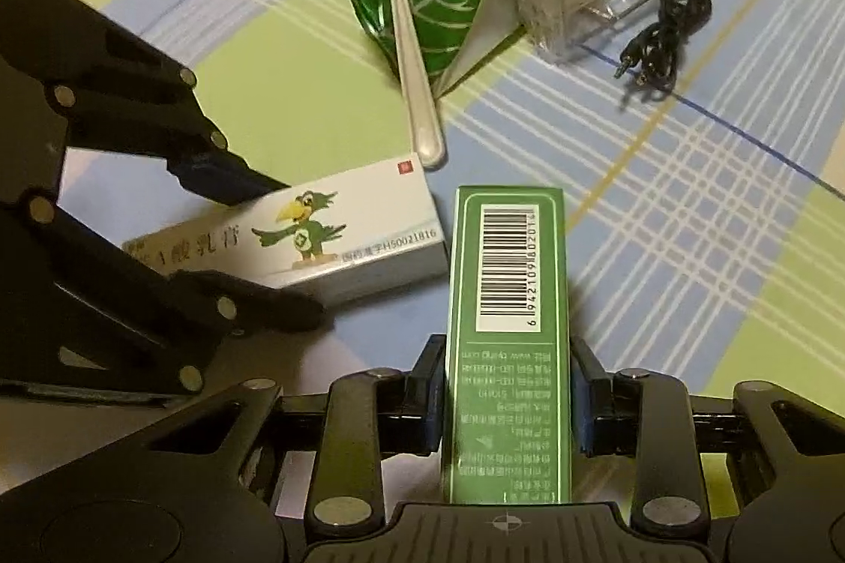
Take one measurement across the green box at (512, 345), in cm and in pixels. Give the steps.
Actual size ≈ 2.6 cm
Opposite edges: (449, 344), (569, 346)
Size in pixels = √((569 − 449)² + (346 − 344)²) = 120 px
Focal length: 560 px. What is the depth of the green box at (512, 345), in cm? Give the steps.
Depth = focal length × actual size ÷ size in pixels = 560 × 2.6 ÷ 120 = 12.1 cm
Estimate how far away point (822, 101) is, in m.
0.238
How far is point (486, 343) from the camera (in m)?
0.121
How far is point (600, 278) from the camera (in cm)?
20.1
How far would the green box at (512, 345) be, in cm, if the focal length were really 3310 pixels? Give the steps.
Depth = focal length × actual size ÷ size in pixels = 3310 × 2.6 ÷ 120 = 71.7 cm
